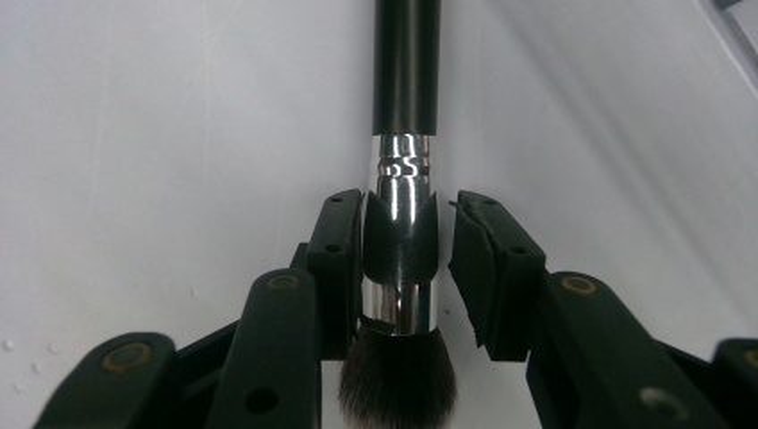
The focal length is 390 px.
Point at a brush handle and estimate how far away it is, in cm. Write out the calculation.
Pixel: (406, 36)
Opposite edges: (374, 67), (436, 68)
Apparent size = sqrt((436 - 374)^2 + (68 - 67)^2) = 62 px
True size: about 1.3 cm
Distance = focal length * true size / apparent size = 390 * 1.3 / 62 = 8.2 cm
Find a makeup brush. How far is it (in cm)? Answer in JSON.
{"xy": [399, 376], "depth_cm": 8.6}
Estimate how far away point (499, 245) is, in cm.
7.4
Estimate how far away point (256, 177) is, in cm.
11.2
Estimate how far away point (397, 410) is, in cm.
8.5
